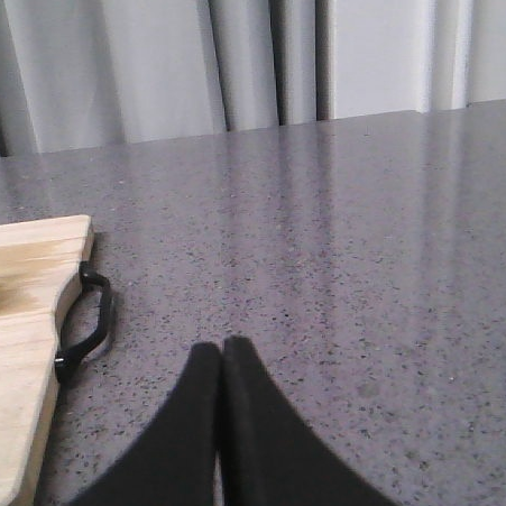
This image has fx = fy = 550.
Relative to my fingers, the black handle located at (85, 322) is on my left.
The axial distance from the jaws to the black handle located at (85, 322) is 18.2 centimeters.
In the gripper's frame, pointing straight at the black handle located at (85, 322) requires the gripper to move down.
